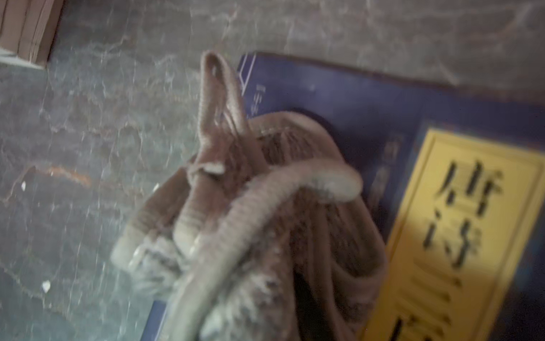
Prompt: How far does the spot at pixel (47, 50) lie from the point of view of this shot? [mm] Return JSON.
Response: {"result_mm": 190}

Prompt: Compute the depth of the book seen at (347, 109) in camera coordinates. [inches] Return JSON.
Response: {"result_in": 3.9}

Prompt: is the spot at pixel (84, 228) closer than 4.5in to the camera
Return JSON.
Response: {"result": false}

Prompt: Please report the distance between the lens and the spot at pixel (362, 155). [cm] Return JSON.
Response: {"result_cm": 9.5}

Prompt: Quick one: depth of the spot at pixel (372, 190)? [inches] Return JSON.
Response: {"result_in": 3.7}

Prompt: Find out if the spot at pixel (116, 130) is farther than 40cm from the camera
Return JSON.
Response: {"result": false}

